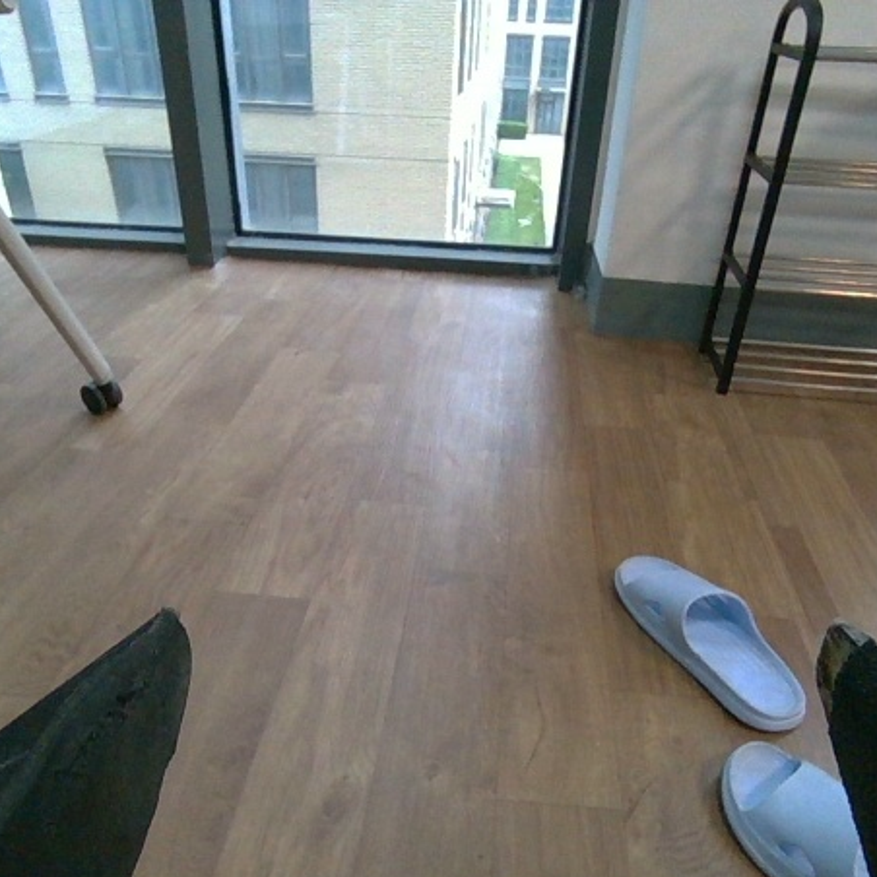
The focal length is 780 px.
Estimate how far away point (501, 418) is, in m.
1.220
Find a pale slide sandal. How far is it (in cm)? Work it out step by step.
Position in the image: (697, 621)
Edge pixels: (636, 557), (799, 720)
Size in the image = sqrt((799 - 636)^2 + (720 - 557)^2) = 231 px
Actual size: about 23.3 cm
Distance from the camera = focal length * actual size / size in the image = 780 * 23.3 / 231 = 78.7 cm
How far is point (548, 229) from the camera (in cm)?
190.0
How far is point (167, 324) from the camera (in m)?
1.530
